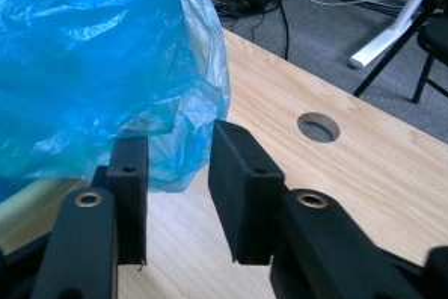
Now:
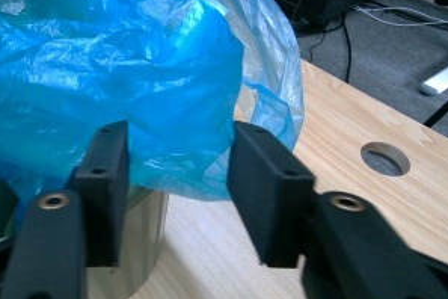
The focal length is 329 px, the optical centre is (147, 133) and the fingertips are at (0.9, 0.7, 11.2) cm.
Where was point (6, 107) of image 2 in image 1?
out of view
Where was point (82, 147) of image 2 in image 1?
[16, 140]
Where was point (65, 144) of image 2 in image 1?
out of view
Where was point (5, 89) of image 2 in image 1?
out of view
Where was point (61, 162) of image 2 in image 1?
out of view
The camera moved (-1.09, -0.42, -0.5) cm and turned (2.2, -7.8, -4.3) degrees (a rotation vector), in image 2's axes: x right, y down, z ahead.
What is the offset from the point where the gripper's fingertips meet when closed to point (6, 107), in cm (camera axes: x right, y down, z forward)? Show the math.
In image 1: out of view, so can't triangulate
Depth ≈ 14.9 cm
Right of the camera = (x − centre x) × depth ÷ focal length = (6 − 147) × 14.9 ÷ 329 = -6.4 cm
Down from the camera = (y − centre y) × depth ÷ focal length = (107 − 133) × 14.9 ÷ 329 = -1.2 cm
From the fingertips = (right, down, depth) − fingertips = (-6.4, -1.2, 14.9) − (0.9, 0.7, 11.2) = (-7.3, -1.9, 3.7) cm
If I closed now, would that point be between the fingertips? no
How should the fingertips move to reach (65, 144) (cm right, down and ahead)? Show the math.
In image 1: out of view, so can't triangulate
Depth ≈ 14.6 cm
Right of the camera = (x − centre x) × depth ÷ focal length = (65 − 147) × 14.6 ÷ 329 = -3.6 cm
Down from the camera = (y − centre y) × depth ÷ focal length = (144 − 133) × 14.6 ÷ 329 = 0.5 cm
From the fingertips = (right, down, depth) − fingertips = (-3.6, 0.5, 14.6) − (0.9, 0.7, 11.2) = (-4.5, -0.2, 3.4) cm
If I closed now, would that point be between the fingertips? no
